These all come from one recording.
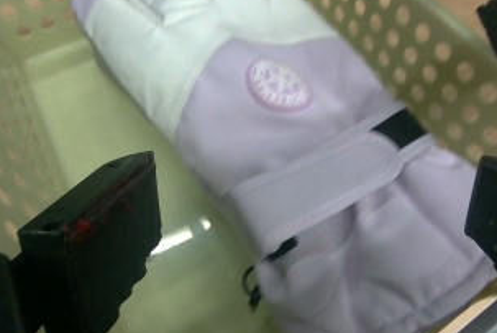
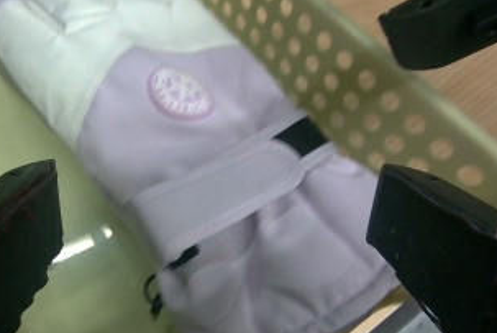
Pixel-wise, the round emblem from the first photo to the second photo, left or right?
left

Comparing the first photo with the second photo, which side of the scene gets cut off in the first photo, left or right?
right

